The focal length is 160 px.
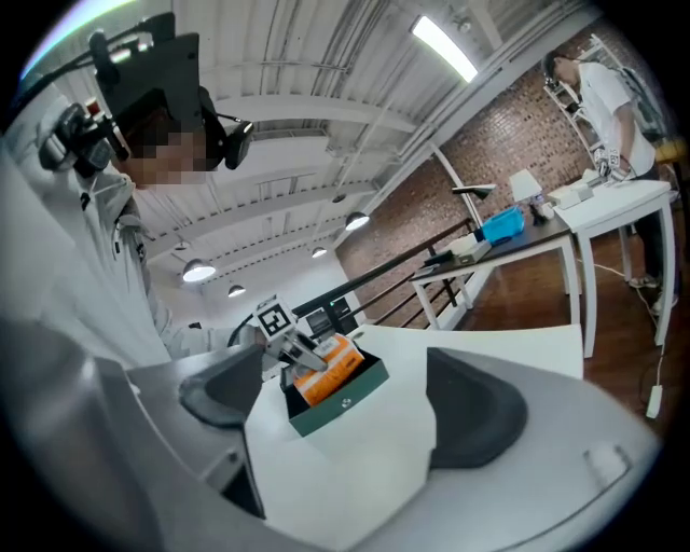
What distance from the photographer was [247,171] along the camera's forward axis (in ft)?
5.131

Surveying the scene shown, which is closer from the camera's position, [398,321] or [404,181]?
[404,181]

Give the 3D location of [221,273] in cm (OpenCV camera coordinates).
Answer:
(-365.7, 5.5, 416.4)

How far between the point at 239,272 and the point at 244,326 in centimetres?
527.5

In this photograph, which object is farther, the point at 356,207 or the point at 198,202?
the point at 356,207

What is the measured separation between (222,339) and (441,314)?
1931mm

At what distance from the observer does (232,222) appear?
235.9 centimetres

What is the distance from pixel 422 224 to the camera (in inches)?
122.05

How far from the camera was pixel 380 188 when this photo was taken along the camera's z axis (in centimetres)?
361.1

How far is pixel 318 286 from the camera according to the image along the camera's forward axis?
5443 mm

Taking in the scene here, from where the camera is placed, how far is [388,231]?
12.819ft

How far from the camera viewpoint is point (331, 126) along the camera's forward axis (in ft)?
5.711

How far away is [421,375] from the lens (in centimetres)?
29.7

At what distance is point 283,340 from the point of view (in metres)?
0.308

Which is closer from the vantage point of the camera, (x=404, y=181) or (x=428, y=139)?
(x=428, y=139)

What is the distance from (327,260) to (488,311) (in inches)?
195.73

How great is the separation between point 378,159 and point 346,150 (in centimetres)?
66.5

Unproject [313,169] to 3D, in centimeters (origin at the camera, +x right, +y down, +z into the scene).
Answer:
(-46.1, -148.2, 212.8)

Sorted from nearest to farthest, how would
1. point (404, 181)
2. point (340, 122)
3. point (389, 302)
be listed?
point (340, 122), point (404, 181), point (389, 302)

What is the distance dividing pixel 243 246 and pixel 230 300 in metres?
1.828

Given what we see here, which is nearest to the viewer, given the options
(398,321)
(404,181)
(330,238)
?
(404,181)

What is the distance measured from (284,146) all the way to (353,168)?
177.5 centimetres

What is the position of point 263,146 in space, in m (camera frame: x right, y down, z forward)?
(-0.847, -1.309, 1.347)
